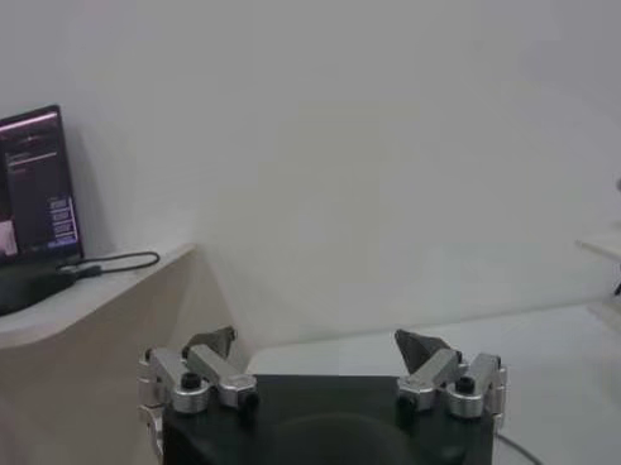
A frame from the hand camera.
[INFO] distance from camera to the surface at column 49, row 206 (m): 0.678
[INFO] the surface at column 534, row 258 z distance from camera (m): 0.613
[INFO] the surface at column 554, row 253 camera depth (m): 0.607
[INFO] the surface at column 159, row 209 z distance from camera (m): 0.695
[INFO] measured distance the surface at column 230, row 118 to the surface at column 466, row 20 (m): 0.363
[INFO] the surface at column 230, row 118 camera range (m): 0.651
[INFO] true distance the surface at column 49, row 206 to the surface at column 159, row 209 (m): 0.181
